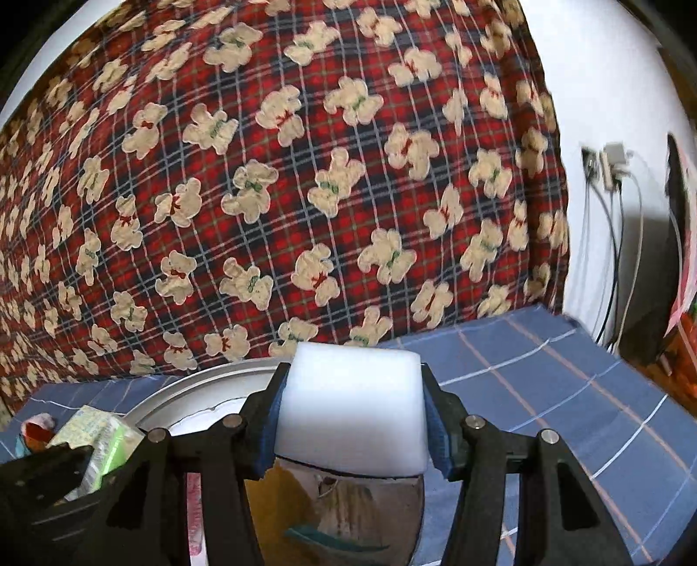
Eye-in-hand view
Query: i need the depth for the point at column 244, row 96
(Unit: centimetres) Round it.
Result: It's 24 cm away.
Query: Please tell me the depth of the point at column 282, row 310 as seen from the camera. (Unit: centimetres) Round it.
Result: Depth: 35 cm.
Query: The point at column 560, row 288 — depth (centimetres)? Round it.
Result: 37 cm or so.
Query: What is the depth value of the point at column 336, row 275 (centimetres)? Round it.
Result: Close to 35 cm.
